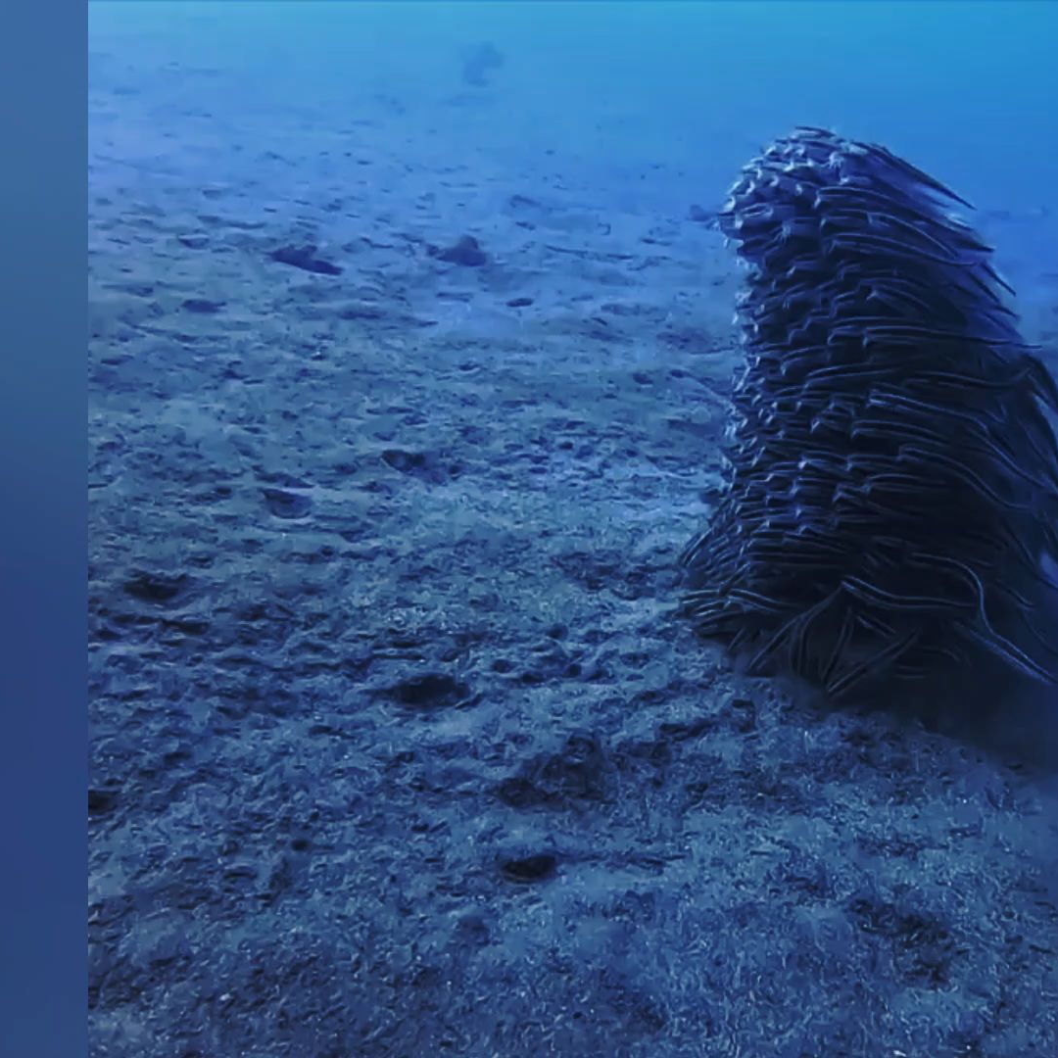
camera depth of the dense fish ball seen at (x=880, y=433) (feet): 6.9
